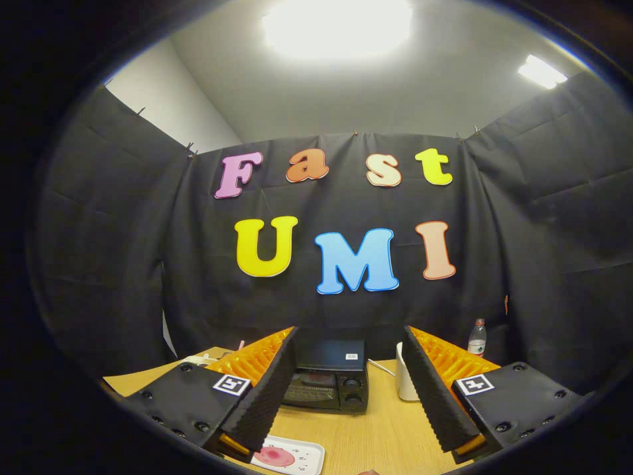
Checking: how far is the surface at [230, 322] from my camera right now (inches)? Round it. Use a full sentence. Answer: The camera sees the surface at [230, 322] at a depth of 37in.
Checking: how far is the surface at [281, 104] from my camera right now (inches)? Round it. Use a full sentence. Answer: The camera sees the surface at [281, 104] at a depth of 95in.
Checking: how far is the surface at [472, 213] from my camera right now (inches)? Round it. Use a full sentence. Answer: The camera sees the surface at [472, 213] at a depth of 35in.
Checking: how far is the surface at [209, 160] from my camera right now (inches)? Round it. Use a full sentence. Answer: The camera sees the surface at [209, 160] at a depth of 53in.
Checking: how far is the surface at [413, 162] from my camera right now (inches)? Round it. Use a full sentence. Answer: The camera sees the surface at [413, 162] at a depth of 44in.
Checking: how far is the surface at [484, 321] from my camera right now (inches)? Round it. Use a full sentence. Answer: The camera sees the surface at [484, 321] at a depth of 28in.
